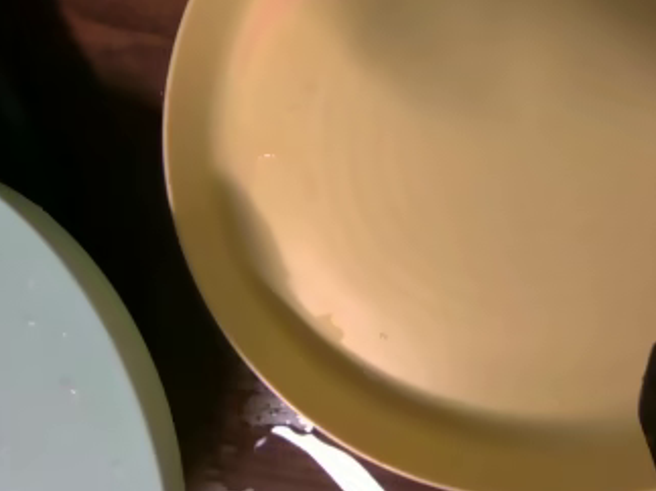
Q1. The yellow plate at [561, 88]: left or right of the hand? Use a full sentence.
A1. With the gripper as reference, the yellow plate sits to the right.

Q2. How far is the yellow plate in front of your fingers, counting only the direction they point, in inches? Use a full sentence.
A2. Moving straight along its axis, the tool tip reaches the level of the yellow plate after 3.7 inches.

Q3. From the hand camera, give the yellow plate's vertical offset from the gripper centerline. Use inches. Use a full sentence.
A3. In the wrist view, the vertical jog that puts the tool tip in line with the yellow plate is 0.7 inches up.

